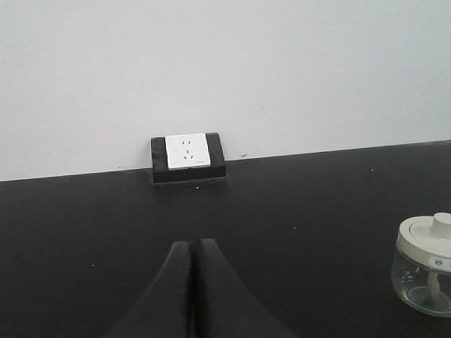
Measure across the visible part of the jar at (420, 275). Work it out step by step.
Physical size ≈ 9.7 cm
Endpoints: (420, 216), (420, 311)
Size in pixels = 311 - 216 = 95 px
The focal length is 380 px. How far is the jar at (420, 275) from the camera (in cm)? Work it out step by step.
Distance = focal length · physical size / size in pixels = 380 · 9.7 / 95 = 38.8 cm
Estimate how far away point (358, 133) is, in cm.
85.5
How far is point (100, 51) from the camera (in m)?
0.73
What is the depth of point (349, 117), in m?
0.84
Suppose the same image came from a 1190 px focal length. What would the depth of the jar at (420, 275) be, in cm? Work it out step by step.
Distance = focal length · physical size / size in pixels = 1190 · 9.7 / 95 = 121.5 cm
